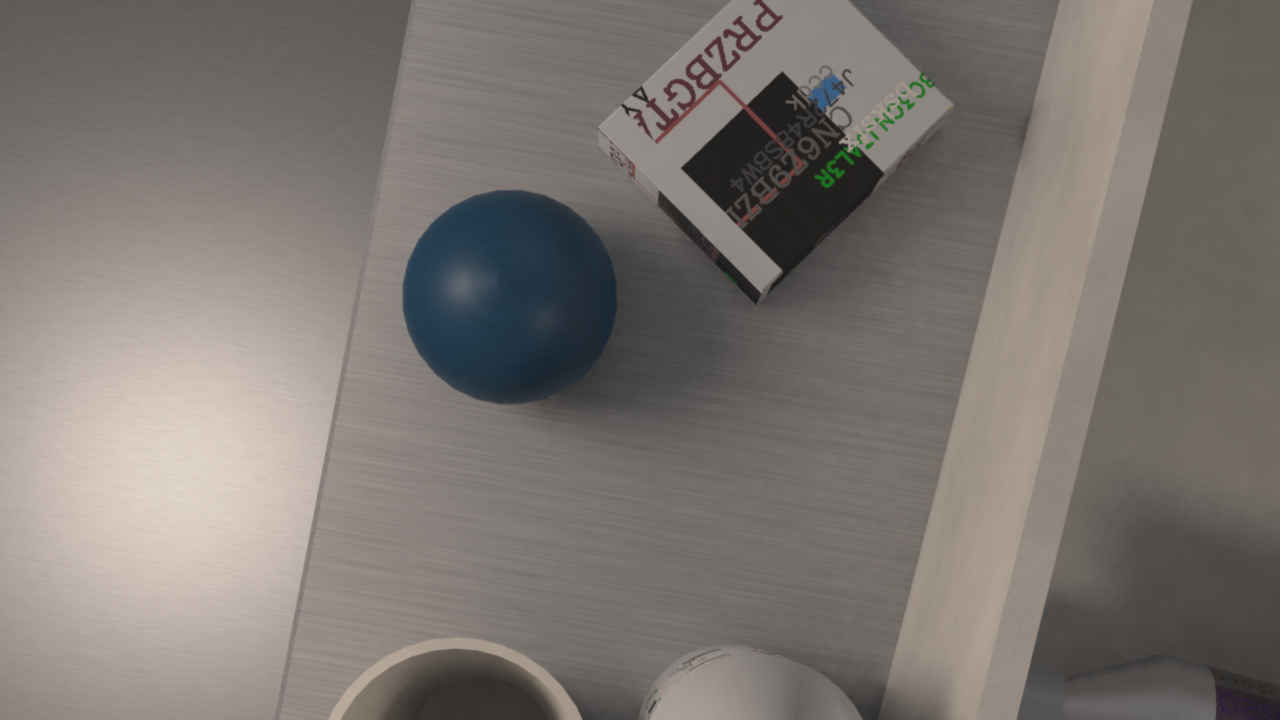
Calculate the distance from the ball @ (509, 296) to the box @ (773, 131).
0.107 m.
Tell me the distance from the viewpoint to the ball @ (509, 296).
0.608 m.
Length of the straight line joining the point at (1220, 641) and the point at (1091, 462)?
0.070 m.
From the camera, how far is the box @ (773, 131)?
0.654 m.
